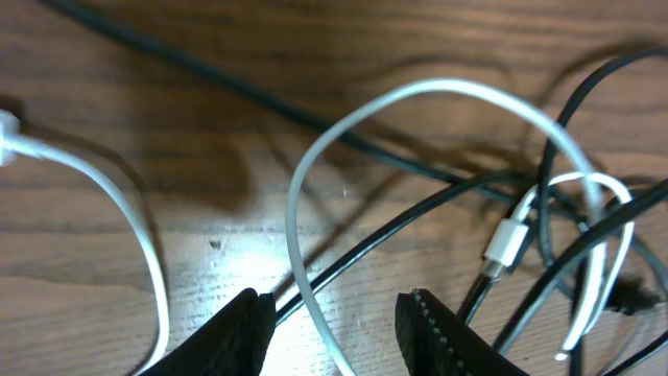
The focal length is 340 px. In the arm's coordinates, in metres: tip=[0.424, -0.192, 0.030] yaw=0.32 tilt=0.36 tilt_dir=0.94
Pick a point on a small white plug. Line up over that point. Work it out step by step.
Small white plug: at (7, 119)
Going straight down, the gripper lands at: (305, 253)
Offset right in the picture ≈ -0.082 m
Offset up in the picture ≈ 0.051 m
Picture right, in the arm's axes = (cos(yaw), sin(yaw)) = (cos(0.32), sin(0.32)) = (0.949, 0.315)
Picture up, in the arm's axes = (-sin(yaw), cos(yaw)) = (-0.315, 0.949)
Move = offset right · picture right + offset up · picture up = -0.082 · (0.949, 0.315) + 0.051 · (-0.315, 0.949) = (-0.094, 0.023) m
Goal = tip + move = (0.424, -0.192) + (-0.094, 0.023) = (0.330, -0.169) m
Distance to move = √((-0.094)² + 0.023²) = 0.097 m
Lined up before moving (within 0.02 m)? 0.097 ≥ 0.02, so no
